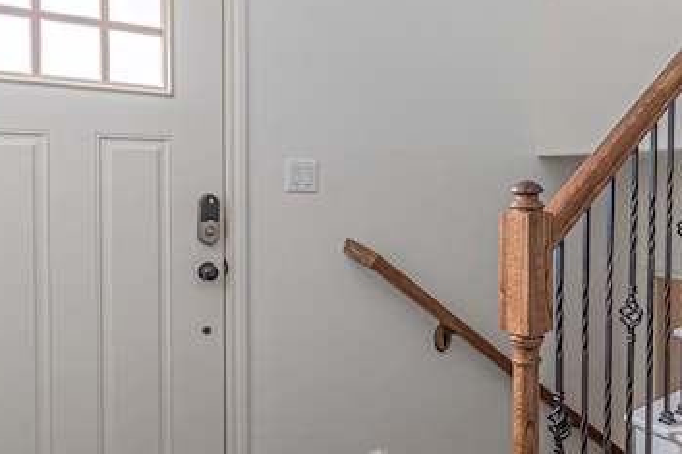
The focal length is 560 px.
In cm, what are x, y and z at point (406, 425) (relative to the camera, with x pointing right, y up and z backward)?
(28, -81, -232)

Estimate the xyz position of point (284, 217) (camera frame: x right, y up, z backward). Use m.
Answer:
(-0.18, 0.04, -2.00)

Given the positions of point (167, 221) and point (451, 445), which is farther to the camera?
point (451, 445)

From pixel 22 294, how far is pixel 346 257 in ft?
3.32

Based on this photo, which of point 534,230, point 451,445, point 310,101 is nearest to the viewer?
point 534,230

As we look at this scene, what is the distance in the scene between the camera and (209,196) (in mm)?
1869

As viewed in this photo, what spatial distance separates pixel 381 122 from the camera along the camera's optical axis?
2.19 meters

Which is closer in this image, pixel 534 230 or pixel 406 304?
pixel 534 230

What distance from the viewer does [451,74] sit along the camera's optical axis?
2.35 meters

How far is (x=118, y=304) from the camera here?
5.85ft

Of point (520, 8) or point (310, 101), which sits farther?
point (520, 8)

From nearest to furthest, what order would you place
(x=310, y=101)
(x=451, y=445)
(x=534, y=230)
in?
(x=534, y=230) → (x=310, y=101) → (x=451, y=445)

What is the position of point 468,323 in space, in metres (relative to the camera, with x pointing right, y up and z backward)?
(0.59, -0.43, -2.49)

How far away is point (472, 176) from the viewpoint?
8.08 feet

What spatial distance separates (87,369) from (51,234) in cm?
41

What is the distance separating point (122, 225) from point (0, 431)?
62 cm

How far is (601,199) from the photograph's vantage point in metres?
2.85

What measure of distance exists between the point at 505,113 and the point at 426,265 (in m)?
0.85

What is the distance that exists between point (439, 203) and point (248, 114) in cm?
91

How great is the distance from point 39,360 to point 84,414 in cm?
21

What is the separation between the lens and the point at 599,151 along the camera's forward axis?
1121mm

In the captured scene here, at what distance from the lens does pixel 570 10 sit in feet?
8.13

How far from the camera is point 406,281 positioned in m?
2.18
